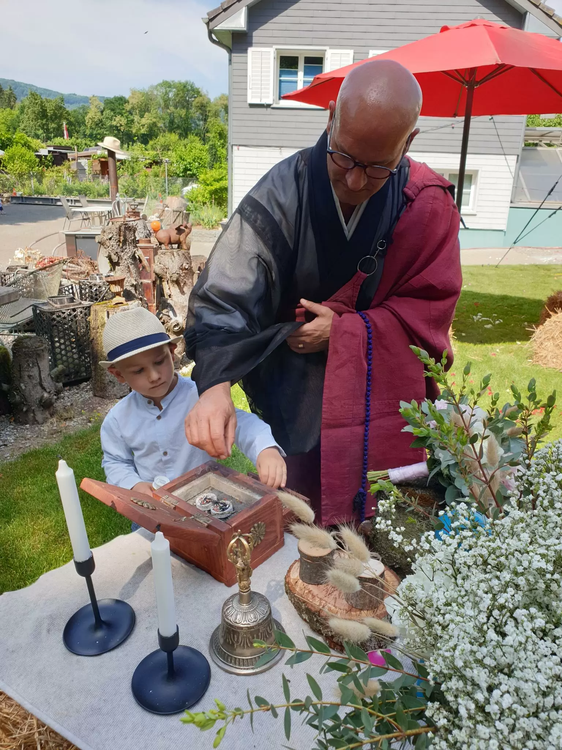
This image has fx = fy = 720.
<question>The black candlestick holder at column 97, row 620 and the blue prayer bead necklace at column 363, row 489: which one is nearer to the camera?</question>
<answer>black candlestick holder</answer>
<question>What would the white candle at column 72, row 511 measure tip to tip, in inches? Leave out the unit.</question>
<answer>5.1</answer>
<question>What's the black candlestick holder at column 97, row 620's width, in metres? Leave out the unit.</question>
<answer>0.088</answer>
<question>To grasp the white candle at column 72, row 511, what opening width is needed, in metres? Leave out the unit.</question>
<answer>0.021</answer>
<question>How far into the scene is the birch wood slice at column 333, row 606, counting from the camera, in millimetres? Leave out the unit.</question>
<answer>921</answer>
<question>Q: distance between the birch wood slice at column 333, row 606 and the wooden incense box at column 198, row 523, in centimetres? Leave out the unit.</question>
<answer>21.4</answer>
